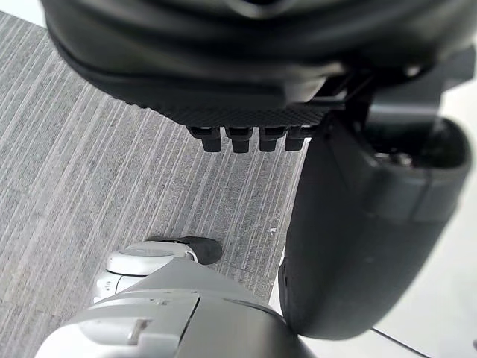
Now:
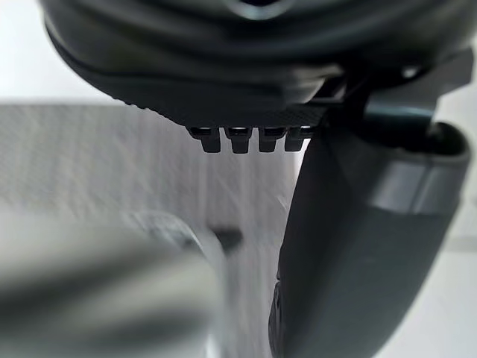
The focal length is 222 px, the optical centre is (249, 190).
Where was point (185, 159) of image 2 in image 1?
[200, 163]
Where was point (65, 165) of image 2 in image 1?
[82, 126]
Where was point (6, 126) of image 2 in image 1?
[39, 67]
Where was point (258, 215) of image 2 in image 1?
[248, 242]
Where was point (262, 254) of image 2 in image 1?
[239, 281]
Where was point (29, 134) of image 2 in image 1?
[59, 84]
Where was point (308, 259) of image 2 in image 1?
on the gripper
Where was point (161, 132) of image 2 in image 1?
[186, 129]
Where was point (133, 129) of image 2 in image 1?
[160, 117]
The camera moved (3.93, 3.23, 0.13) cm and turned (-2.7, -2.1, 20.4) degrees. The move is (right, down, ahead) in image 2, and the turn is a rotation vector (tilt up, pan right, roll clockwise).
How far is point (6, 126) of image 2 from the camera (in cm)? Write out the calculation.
In image 1: (39, 67)
Lens distortion: too large to triangulate
Depth ≈ 58.2 cm
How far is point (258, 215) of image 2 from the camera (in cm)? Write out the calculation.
In image 1: (248, 242)
Lens distortion: small
With the camera's turn undone = (248, 242) rotated by (2.7, 2.1, -20.4) degrees = (272, 227)
Shift in x = 272 - 258 = 14 px
Pixels from centre = 272 - 249 = 23 px
Depth = (focal length × move right - pixels from centre × move ahead) / shift = (222 × 3.93 - 23 × 0.13) / 14 = (872.46 - 2.99) / 14 = 869.47 / 14 = 62.1 cm
